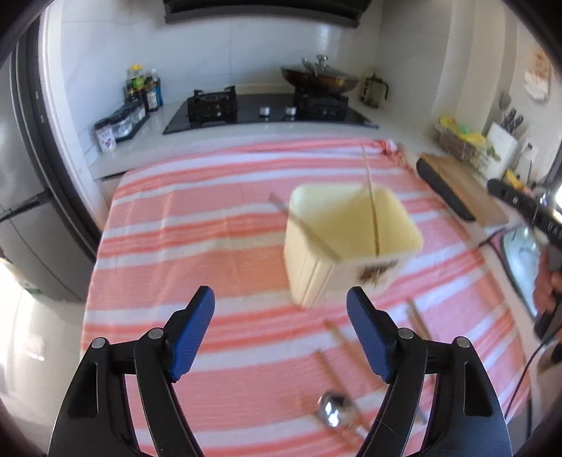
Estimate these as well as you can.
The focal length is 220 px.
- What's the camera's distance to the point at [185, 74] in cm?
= 76.4
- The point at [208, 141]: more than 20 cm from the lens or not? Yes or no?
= Yes.
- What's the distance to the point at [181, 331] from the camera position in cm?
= 7.3
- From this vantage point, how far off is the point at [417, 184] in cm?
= 54.4
